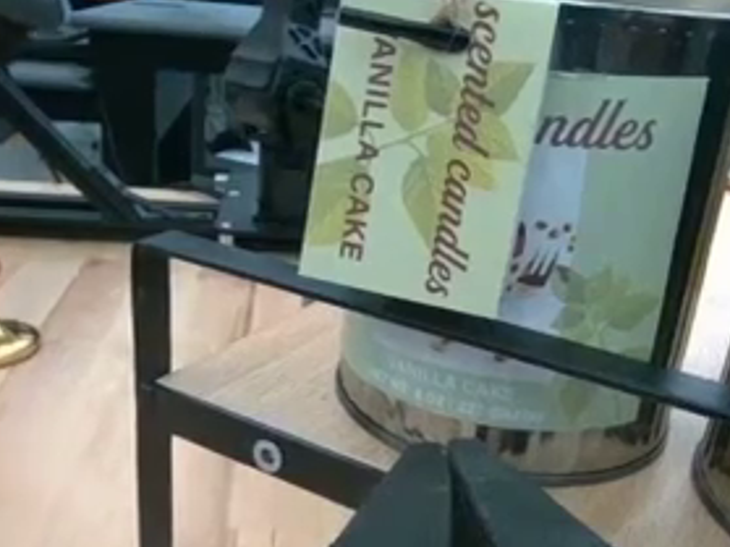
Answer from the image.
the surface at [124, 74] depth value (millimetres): 1190
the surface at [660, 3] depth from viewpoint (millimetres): 135
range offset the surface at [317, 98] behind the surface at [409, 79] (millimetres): 565
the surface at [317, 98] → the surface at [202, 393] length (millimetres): 540
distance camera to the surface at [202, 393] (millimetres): 189
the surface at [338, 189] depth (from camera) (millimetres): 144
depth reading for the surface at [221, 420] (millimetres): 184
